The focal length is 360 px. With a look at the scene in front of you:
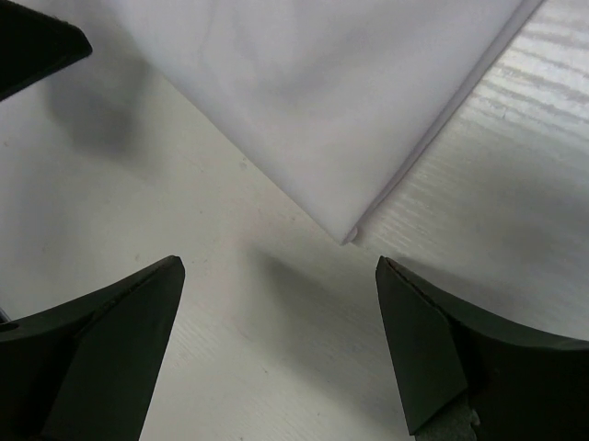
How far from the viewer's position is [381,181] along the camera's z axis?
14.9 centimetres

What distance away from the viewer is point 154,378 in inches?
4.78

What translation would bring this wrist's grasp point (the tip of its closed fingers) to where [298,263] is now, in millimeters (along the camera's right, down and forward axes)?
(8, 3, 38)

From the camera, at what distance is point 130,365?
0.102 meters

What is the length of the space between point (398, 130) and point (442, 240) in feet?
0.159

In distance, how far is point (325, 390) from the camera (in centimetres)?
19.4

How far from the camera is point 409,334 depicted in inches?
4.36

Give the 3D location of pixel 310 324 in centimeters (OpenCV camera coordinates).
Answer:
(0.8, 5.2, 19.1)

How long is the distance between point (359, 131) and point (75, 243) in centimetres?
26.8

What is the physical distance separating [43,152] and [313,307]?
0.270 metres

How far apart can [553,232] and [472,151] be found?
4.1 centimetres

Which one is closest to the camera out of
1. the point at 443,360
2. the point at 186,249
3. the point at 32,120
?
the point at 443,360

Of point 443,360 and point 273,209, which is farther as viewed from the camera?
point 273,209

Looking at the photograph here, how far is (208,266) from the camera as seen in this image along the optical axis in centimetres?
22.3

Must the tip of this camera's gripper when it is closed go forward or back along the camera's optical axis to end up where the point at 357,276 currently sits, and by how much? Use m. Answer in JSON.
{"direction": "forward", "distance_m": 0.022}

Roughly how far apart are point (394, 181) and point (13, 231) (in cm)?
39.1

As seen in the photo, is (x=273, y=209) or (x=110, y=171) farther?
(x=110, y=171)

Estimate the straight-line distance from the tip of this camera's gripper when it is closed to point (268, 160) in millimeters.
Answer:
50

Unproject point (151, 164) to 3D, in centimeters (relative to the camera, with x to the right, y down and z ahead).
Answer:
(-9.3, -4.0, 23.2)

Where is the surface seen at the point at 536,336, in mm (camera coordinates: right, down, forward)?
(49, 22, 72)

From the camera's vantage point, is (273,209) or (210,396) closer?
(273,209)

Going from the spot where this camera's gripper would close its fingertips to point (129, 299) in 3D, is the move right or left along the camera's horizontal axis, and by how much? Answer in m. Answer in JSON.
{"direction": "left", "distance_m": 0.040}

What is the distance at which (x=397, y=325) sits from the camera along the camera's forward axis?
0.123 metres

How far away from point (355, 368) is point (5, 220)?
385 mm

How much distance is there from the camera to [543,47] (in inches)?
4.69

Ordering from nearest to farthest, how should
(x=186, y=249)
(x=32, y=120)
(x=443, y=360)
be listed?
1. (x=443, y=360)
2. (x=186, y=249)
3. (x=32, y=120)

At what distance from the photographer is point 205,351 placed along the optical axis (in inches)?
9.45
